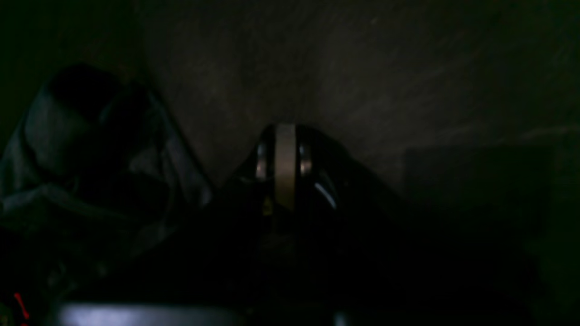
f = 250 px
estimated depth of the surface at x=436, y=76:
8 cm
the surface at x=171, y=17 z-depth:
12 cm
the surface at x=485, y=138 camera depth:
8 cm
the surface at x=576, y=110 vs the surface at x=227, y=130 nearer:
the surface at x=576, y=110
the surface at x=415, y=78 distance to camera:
8 cm
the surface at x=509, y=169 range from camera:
8 cm
